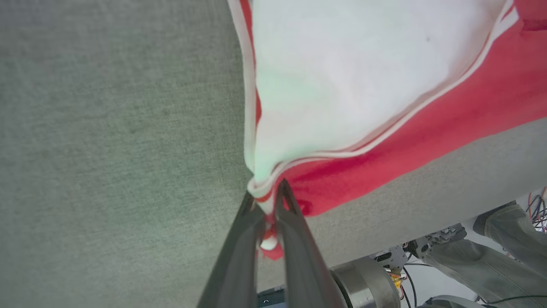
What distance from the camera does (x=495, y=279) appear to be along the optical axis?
1.681ft

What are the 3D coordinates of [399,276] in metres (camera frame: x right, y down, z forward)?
(0.339, 0.343, 0.546)

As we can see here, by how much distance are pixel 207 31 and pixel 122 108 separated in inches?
2.30

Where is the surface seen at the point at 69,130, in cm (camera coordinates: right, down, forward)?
(-10.4, -0.9, 10.3)

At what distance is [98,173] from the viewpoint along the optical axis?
0.11 metres

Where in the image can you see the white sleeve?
(333,64)

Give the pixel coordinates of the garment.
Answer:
[342,86]

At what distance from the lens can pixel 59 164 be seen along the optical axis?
0.352ft

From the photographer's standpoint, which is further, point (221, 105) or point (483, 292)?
point (483, 292)

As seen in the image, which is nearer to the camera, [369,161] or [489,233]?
[369,161]

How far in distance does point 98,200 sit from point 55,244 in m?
0.04

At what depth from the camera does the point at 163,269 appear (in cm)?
14.8

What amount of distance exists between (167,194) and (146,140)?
0.04 metres

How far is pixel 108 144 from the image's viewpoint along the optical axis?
0.11 metres

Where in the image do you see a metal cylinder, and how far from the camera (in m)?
(363, 282), 0.398 m

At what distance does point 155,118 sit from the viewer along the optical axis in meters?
0.11

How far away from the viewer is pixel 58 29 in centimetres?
8.9

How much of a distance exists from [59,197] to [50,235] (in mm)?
29

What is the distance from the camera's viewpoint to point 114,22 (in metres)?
0.09

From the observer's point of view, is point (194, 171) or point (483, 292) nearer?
point (194, 171)
